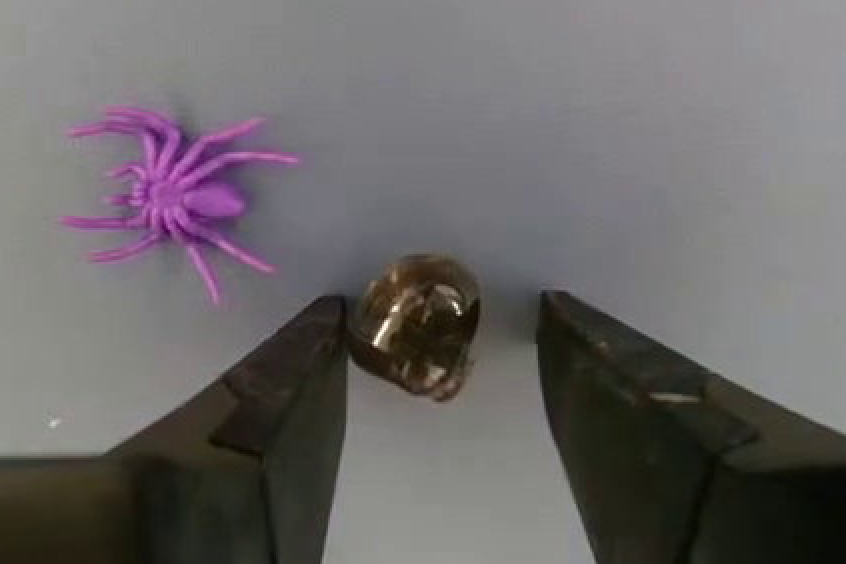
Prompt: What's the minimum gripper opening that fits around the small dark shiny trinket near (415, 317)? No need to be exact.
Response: 2 centimeters

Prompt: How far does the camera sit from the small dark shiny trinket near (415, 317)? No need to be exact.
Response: 10 centimeters

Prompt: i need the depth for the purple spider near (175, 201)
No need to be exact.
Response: 10 centimeters

